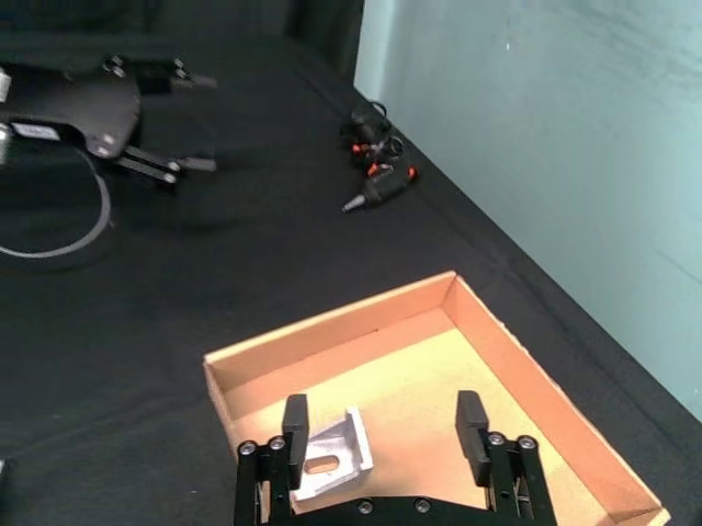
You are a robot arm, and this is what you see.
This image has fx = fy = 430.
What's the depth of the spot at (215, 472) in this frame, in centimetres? 25.1 centimetres from the camera.
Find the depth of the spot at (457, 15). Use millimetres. I'd say 802 millimetres.
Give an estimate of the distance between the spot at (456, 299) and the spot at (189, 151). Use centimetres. Roughly 32.0 centimetres in a straight line.
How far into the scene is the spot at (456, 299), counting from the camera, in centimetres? I'd estimate 35.2 centimetres.
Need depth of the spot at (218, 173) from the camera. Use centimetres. Roughly 44.7 centimetres.
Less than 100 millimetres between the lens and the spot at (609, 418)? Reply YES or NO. NO
